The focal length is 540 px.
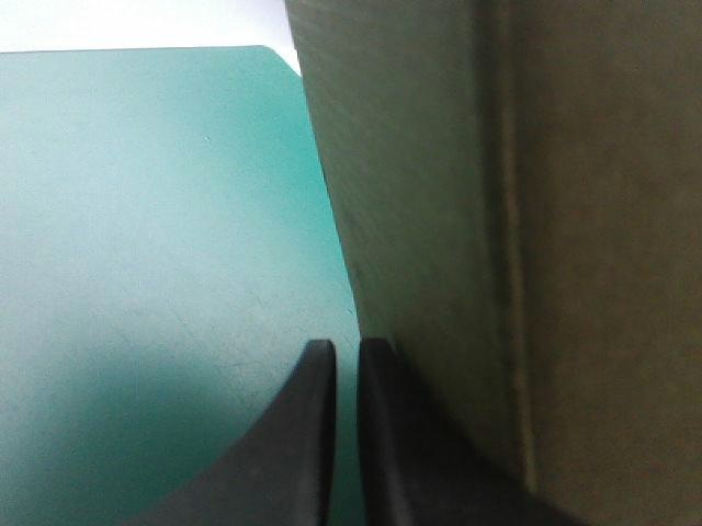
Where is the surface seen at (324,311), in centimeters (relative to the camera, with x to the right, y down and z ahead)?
(-2.1, 7.3, 51.8)

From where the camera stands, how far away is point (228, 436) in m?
0.38

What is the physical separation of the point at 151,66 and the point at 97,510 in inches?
18.75

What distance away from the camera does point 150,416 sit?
353 millimetres

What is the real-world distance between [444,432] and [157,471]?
306 millimetres

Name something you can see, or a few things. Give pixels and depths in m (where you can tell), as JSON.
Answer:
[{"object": "cover", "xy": [144, 218], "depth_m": 0.460}, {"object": "brown board", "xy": [495, 218]}]

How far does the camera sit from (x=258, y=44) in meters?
0.84

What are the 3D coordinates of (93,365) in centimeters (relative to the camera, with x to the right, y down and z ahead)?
(-16.3, 8.4, 35.3)

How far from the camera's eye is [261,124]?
2.232 feet

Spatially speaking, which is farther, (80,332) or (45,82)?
(45,82)

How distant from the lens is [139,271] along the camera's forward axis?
0.42 m

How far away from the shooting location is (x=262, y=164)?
62.1cm

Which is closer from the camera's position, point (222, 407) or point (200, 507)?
point (200, 507)

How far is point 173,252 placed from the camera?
0.45 m

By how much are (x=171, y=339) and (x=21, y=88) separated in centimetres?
26.9

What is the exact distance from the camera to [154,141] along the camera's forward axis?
21.02 inches

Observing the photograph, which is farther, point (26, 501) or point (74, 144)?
point (74, 144)

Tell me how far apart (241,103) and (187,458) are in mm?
456
